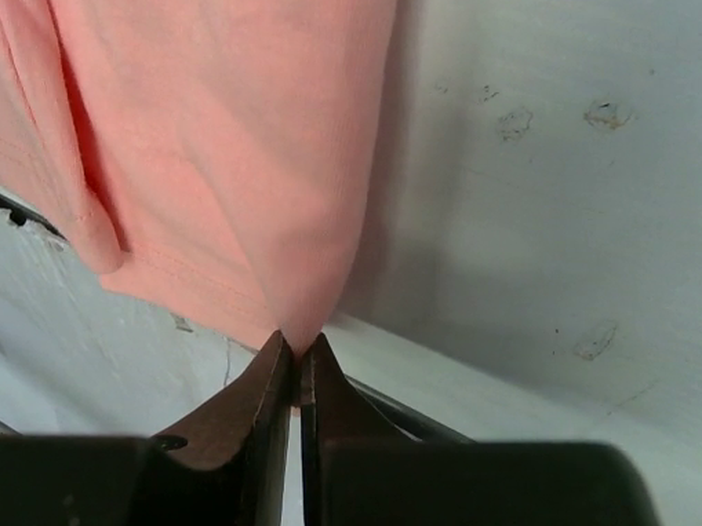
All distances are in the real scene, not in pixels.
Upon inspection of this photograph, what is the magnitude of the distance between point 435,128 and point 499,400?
7.8 centimetres

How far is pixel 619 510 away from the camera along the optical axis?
3.3 centimetres

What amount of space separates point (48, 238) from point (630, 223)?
0.21m

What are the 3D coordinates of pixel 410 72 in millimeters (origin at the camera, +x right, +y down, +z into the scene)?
(11, -36, 105)

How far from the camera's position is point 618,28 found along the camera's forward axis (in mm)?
84

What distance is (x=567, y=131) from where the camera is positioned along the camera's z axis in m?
0.10

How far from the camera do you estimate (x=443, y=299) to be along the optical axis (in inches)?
5.32

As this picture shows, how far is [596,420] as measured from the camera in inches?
5.25

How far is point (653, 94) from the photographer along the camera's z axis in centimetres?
8.7

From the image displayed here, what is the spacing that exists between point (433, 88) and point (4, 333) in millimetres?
414

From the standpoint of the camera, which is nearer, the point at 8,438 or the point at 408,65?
the point at 8,438

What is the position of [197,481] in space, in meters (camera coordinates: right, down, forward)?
(-0.011, 0.015, 0.037)

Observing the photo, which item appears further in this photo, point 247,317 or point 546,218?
point 247,317

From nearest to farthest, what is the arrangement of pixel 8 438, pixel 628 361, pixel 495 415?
pixel 8 438, pixel 628 361, pixel 495 415

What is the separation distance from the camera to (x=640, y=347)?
115mm

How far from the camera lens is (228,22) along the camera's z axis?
102 mm

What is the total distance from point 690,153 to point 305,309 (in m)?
0.08

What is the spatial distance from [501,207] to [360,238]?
3.8cm

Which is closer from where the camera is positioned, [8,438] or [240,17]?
[8,438]

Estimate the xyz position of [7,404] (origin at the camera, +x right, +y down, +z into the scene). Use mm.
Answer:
(-380, 156, 569)

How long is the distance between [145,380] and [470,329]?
0.20 meters

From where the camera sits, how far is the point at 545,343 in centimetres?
12.7

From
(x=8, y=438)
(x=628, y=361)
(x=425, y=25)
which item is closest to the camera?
(x=8, y=438)
